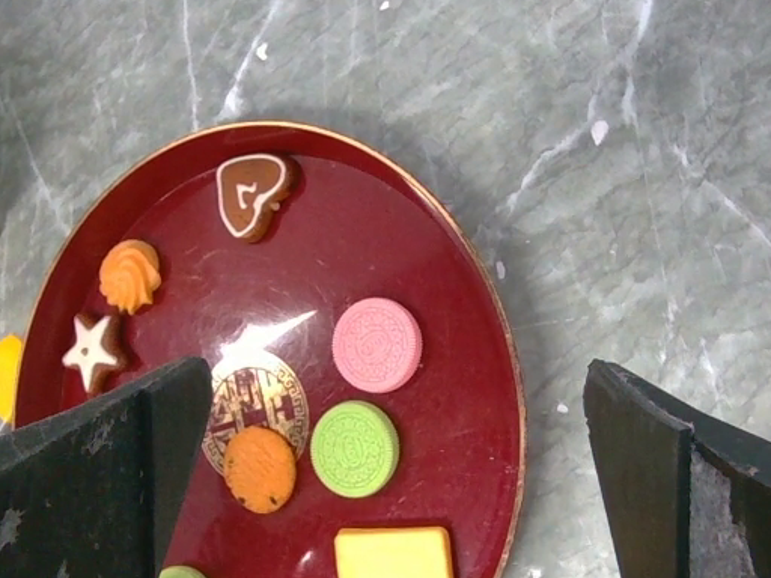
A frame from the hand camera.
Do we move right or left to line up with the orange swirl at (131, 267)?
left
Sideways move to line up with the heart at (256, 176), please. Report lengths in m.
left 0.081
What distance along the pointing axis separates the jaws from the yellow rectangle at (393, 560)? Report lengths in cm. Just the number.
1.6
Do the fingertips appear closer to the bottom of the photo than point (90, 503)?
no
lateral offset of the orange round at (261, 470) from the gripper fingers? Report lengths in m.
left 0.075
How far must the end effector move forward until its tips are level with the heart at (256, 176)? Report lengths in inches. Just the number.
7.3
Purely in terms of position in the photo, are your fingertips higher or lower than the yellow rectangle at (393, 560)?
higher
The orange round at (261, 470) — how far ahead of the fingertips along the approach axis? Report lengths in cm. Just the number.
6.2
